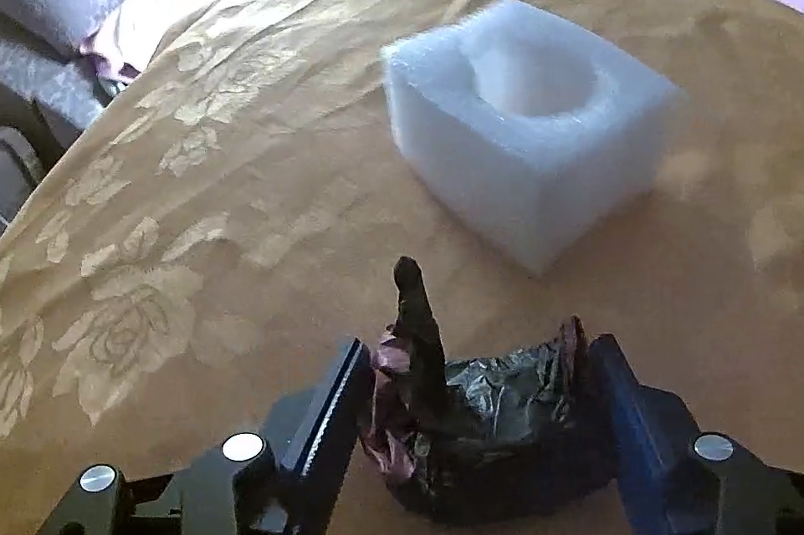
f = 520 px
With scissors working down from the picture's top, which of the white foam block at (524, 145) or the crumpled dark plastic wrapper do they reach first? The white foam block
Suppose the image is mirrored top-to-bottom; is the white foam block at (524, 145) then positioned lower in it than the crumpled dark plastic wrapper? Yes
